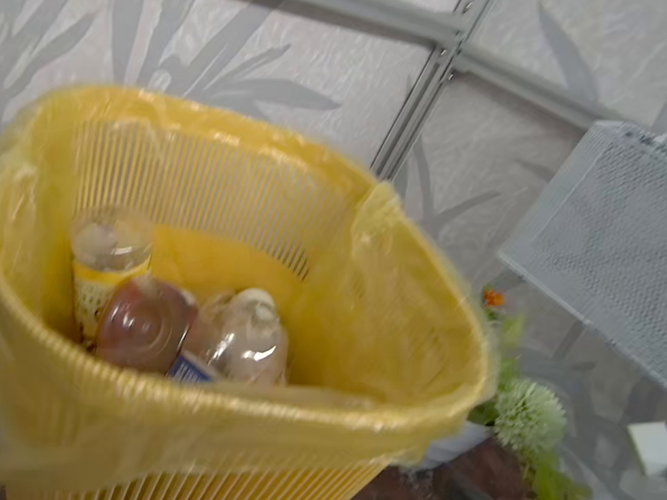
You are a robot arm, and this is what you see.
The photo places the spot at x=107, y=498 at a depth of 18.7 cm.
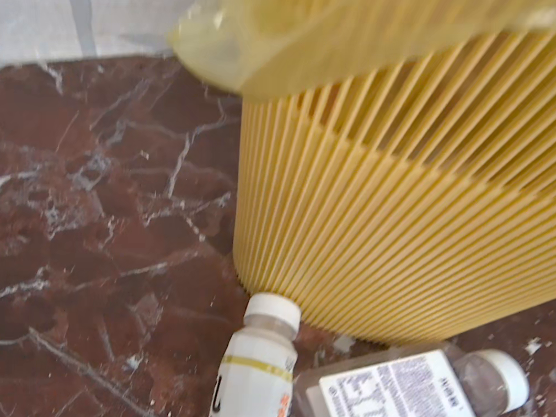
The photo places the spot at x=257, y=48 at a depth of 14.5 cm.
